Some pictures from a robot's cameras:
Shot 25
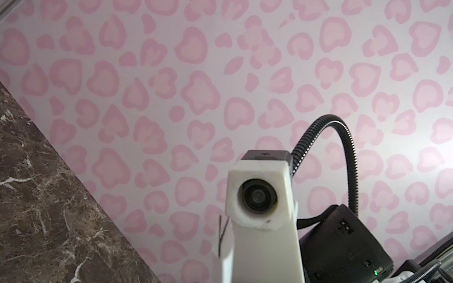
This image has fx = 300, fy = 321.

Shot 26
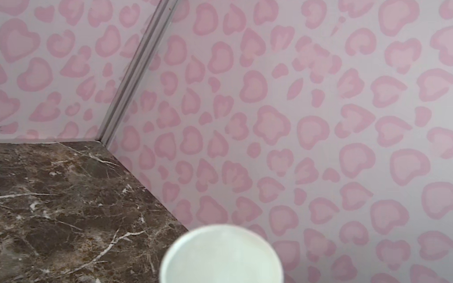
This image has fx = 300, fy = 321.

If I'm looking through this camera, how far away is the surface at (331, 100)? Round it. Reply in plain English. From the viewpoint of this photo, the surface at (331, 100) is 0.67 meters away.
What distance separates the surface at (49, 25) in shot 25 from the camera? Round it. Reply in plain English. The image puts the surface at (49, 25) in shot 25 at a depth of 0.64 meters.
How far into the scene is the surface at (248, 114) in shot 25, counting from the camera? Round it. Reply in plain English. Seen from the camera, the surface at (248, 114) in shot 25 lies at a depth of 0.69 meters.
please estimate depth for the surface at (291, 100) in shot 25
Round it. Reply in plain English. From where the picture was taken, the surface at (291, 100) in shot 25 is about 0.70 meters away.
